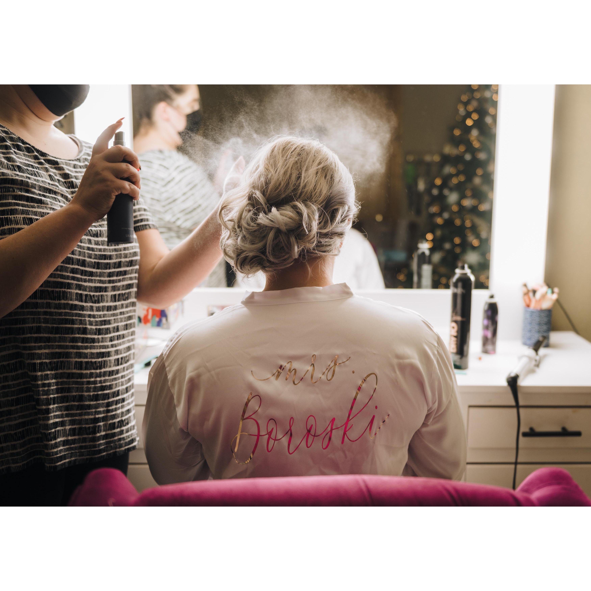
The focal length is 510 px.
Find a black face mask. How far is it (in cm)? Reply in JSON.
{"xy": [61, 96], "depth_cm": 81.5}
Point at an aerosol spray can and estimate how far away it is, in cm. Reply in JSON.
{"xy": [120, 211], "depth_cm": 79.2}
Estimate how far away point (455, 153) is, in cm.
141.8
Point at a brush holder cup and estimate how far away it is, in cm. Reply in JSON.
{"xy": [536, 326], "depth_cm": 127.3}
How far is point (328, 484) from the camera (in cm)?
67.5
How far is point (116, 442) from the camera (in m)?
0.878
